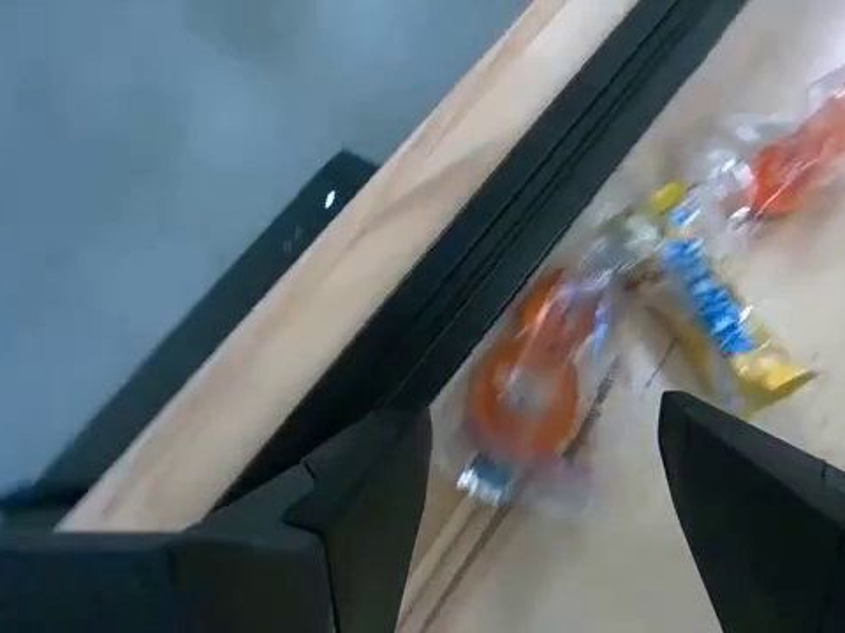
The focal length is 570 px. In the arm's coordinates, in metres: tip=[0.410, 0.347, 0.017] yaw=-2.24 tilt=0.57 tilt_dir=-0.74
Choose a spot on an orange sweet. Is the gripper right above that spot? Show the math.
Orange sweet: pixel (532, 368)
Spot straight below the gripper: (542, 424)
Error right in the image ≈ -0.002 m
Error up in the image ≈ 0.012 m
Image right, in the arm's axes = (cos(yaw), sin(yaw)) = (cos(-2.24), sin(-2.24)) = (-0.620, -0.784)
Image up, in the arm's axes = (-sin(yaw), cos(yaw)) = (0.784, -0.620)
Move = error right · image right + error up · image up = -0.002 · (-0.620, -0.784) + 0.012 · (0.784, -0.620) = (0.011, -0.006) m
Goal = tip + move = (0.410, 0.347) + (0.011, -0.006) = (0.421, 0.341) m
Distance to move = √(0.011² + (-0.006)²) = 0.013 m
Lined up (within 0.02 m)? 0.013 < 0.02, so yes
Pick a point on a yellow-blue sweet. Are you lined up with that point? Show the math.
Yellow-blue sweet: pixel (719, 317)
Spot straight below the gripper: (542, 424)
Error right in the image ≈ 0.037 m
Error up in the image ≈ 0.021 m
Image right, in the arm's axes = (cos(yaw), sin(yaw)) = (cos(-2.24), sin(-2.24)) = (-0.620, -0.784)
Image up, in the arm's axes = (-sin(yaw), cos(yaw)) = (0.784, -0.620)
Move = error right · image right + error up · image up = 0.037 · (-0.620, -0.784) + 0.021 · (0.784, -0.620) = (-0.006, -0.042) m
Goal = tip + move = (0.410, 0.347) + (-0.006, -0.042) = (0.404, 0.305) m
Distance to move = √((-0.006)² + (-0.042)²) = 0.042 m
Lined up (within 0.02 m)? 0.042 ≥ 0.02, so no
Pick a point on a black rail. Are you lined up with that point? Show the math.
Black rail: pixel (514, 210)
Spot straight below the gripper: (542, 424)
Error right in the image ≈ -0.006 m
Error up in the image ≈ 0.046 m
Image right, in the arm's axes = (cos(yaw), sin(yaw)) = (cos(-2.24), sin(-2.24)) = (-0.620, -0.784)
Image up, in the arm's axes = (-sin(yaw), cos(yaw)) = (0.784, -0.620)
Move = error right · image right + error up · image up = -0.006 · (-0.620, -0.784) + 0.046 · (0.784, -0.620) = (0.040, -0.024) m
Goal = tip + move = (0.410, 0.347) + (0.040, -0.024) = (0.450, 0.323) m
Distance to move = √(0.040² + (-0.024)²) = 0.047 m
Lined up (within 0.02 m)? 0.047 ≥ 0.02, so no
